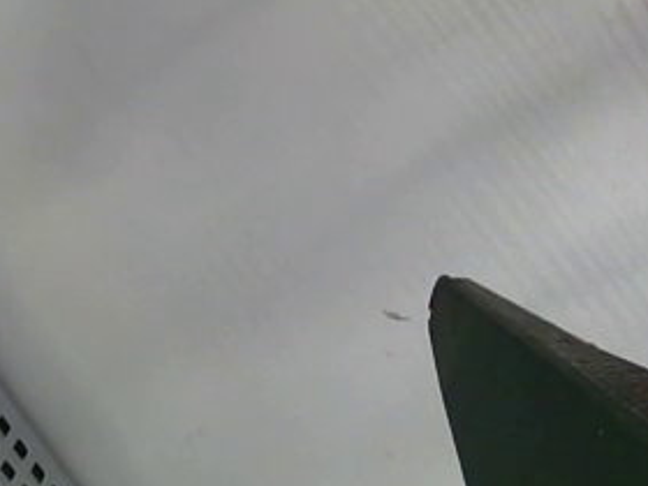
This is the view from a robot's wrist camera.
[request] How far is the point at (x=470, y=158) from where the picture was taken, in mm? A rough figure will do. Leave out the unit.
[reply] 267
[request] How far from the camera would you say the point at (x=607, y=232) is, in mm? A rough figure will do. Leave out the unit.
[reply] 269
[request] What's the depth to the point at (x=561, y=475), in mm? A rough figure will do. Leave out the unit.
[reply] 108
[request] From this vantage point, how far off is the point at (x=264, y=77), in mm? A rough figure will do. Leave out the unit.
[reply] 267
